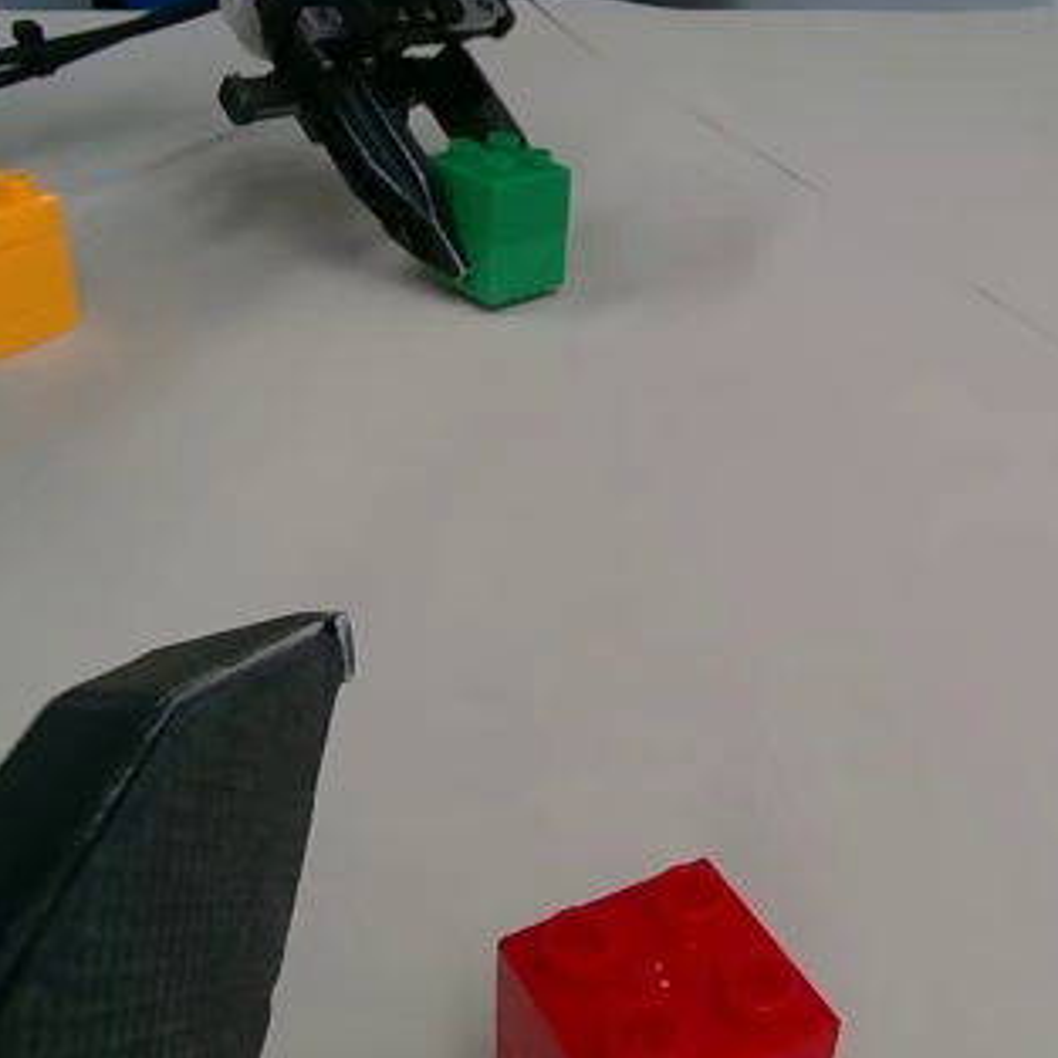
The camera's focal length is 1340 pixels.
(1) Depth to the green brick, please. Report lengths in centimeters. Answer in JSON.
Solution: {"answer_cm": 37.5}
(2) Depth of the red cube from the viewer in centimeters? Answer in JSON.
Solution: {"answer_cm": 14.6}
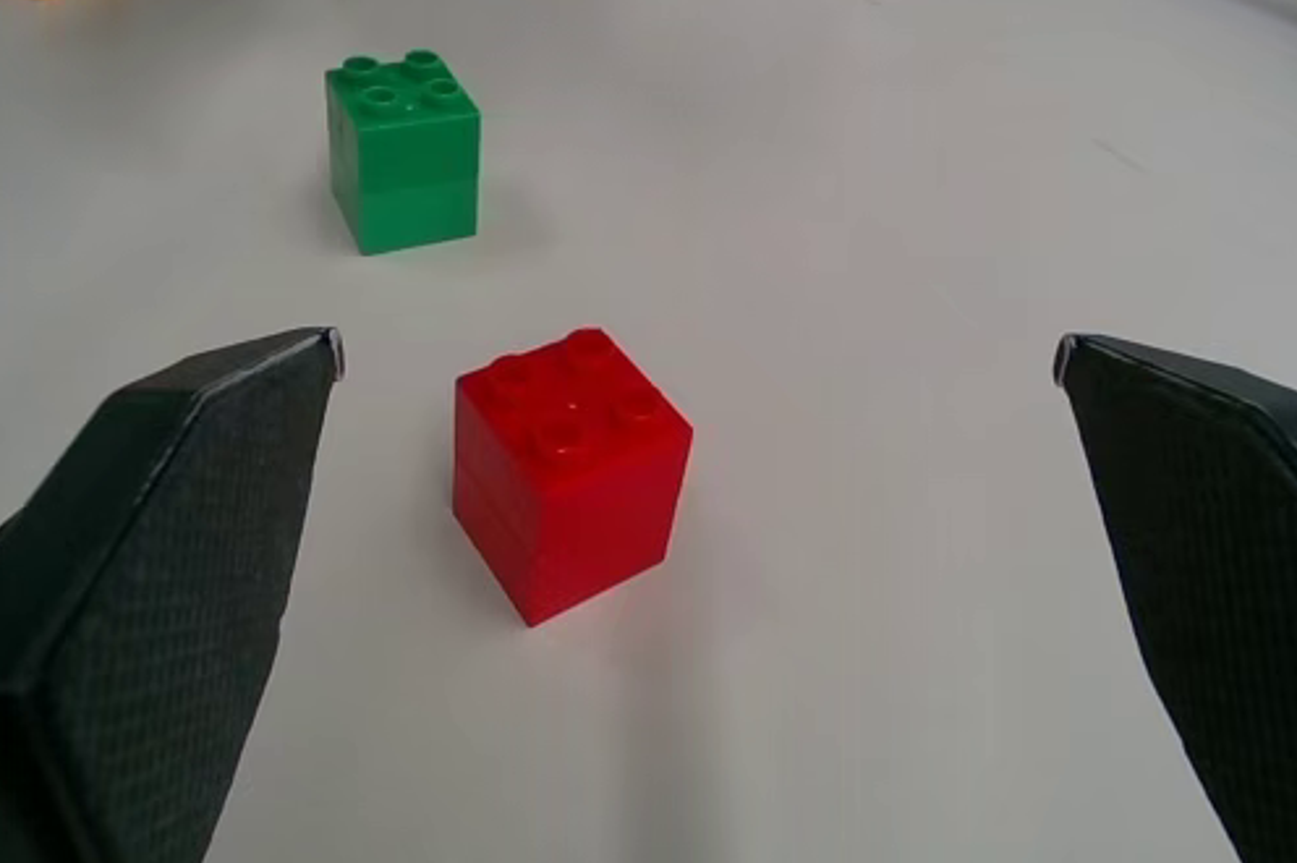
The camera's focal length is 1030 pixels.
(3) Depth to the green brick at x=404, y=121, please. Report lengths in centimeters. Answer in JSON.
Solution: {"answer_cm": 23.8}
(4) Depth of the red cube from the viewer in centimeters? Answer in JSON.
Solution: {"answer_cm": 16.3}
